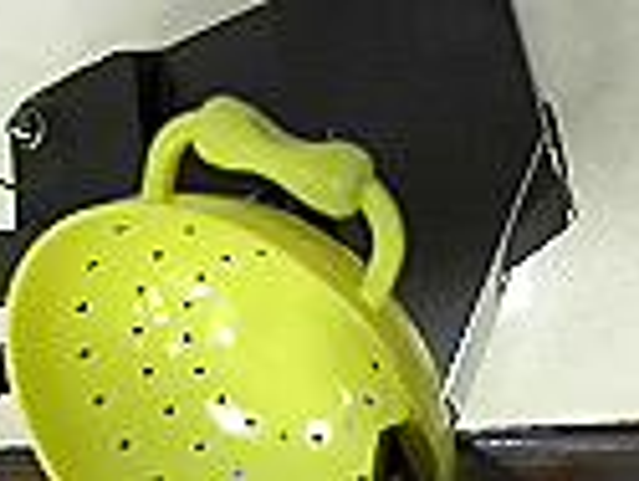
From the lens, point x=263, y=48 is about 53.7 cm away.
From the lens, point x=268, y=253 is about 15.2 cm away.
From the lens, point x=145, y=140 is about 55.7 cm away.
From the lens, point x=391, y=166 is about 42.1 cm away.
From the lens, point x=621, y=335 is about 61.2 cm away.
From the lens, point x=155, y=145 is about 15.5 cm away.
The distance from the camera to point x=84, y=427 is 15.5 cm.
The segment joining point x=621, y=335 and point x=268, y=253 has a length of 64.4 cm.
